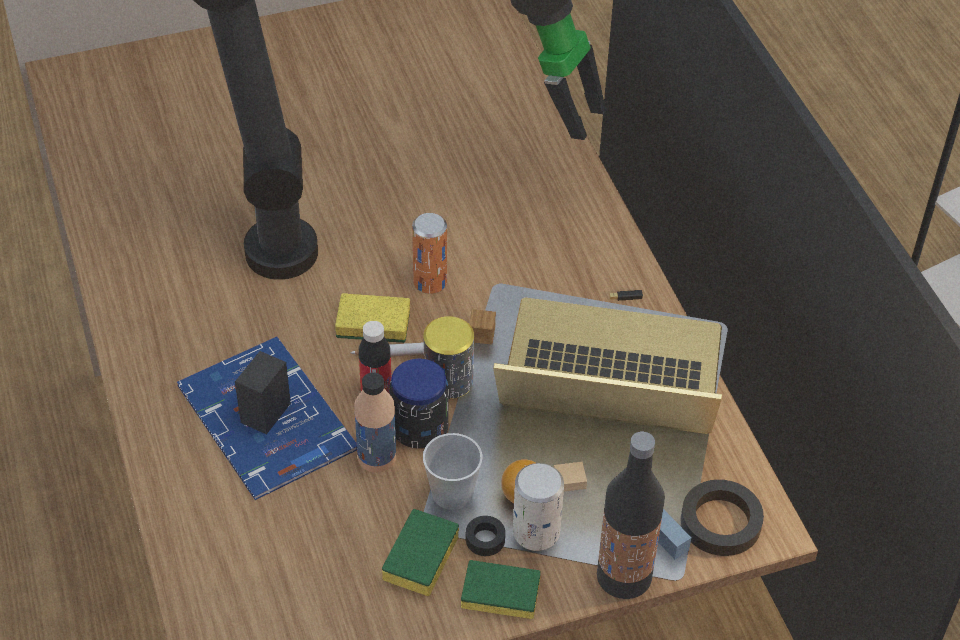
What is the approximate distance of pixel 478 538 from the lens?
237.8 centimetres

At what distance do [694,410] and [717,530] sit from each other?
17.2cm

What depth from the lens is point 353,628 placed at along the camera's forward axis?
2281 mm

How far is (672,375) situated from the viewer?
2561 millimetres

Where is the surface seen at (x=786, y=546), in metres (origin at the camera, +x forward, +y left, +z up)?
(2.378, -0.427, -0.315)

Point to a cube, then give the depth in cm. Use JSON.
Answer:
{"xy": [483, 325], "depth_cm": 259.0}

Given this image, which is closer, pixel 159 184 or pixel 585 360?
pixel 585 360

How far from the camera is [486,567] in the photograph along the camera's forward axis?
231.9 centimetres

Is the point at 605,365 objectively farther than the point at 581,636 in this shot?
No

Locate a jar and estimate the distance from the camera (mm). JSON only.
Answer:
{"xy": [419, 402], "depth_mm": 2401}

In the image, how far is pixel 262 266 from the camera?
2.68m

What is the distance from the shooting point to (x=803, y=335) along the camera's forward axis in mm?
2899

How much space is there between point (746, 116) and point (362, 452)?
954 mm

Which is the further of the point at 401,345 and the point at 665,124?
the point at 665,124

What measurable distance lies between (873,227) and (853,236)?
0.242ft

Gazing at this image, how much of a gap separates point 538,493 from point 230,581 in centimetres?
43.9

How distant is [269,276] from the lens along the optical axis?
2.69 metres

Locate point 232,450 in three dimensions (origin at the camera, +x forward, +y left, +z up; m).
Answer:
(2.464, 0.357, -0.188)

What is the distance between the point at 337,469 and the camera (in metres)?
2.46
